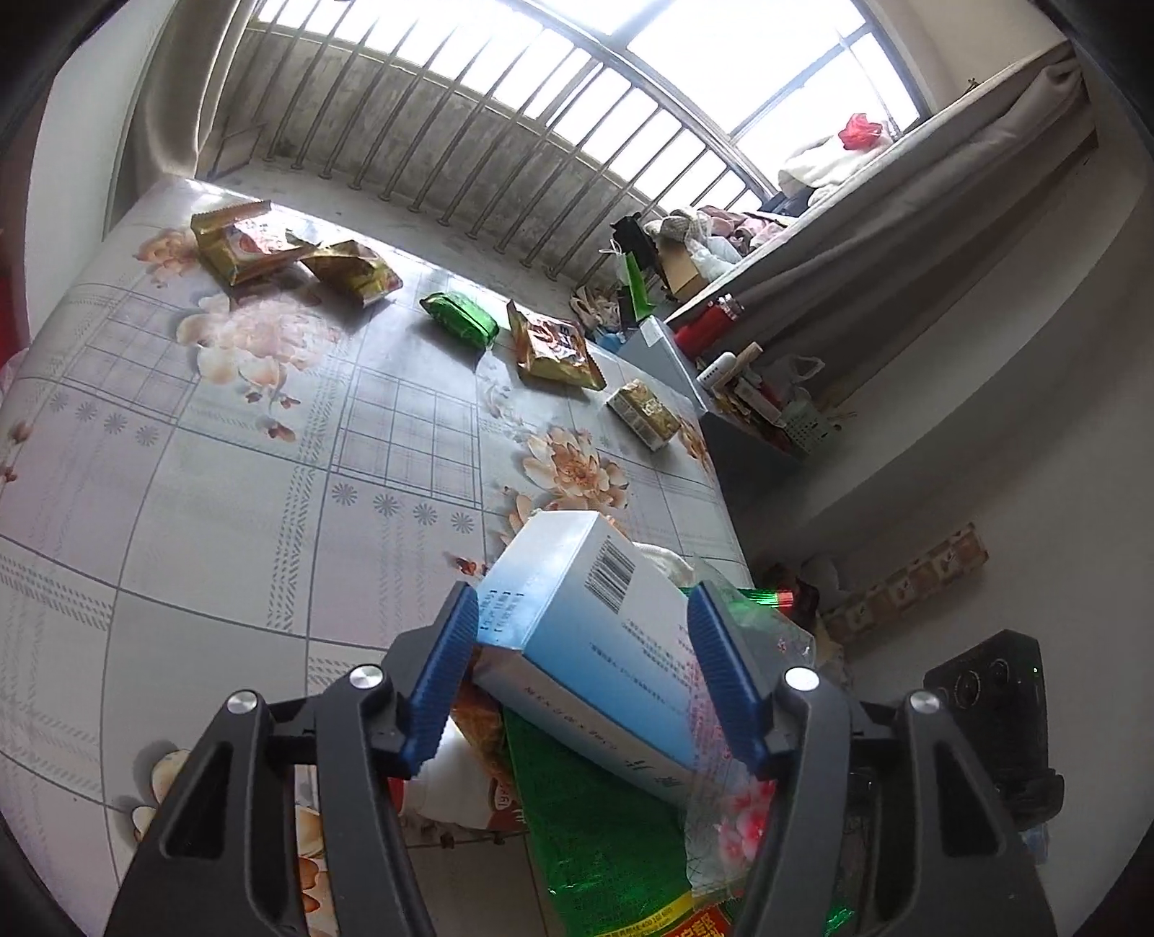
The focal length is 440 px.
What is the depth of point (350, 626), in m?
0.187
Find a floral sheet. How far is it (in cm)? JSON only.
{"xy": [217, 469], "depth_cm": 17.8}
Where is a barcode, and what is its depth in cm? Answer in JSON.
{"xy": [609, 574], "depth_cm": 15.9}
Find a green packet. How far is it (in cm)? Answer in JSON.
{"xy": [459, 318], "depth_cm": 36.0}
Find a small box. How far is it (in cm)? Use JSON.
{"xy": [642, 415], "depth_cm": 45.6}
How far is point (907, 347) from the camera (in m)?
1.100
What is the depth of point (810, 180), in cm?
136.2
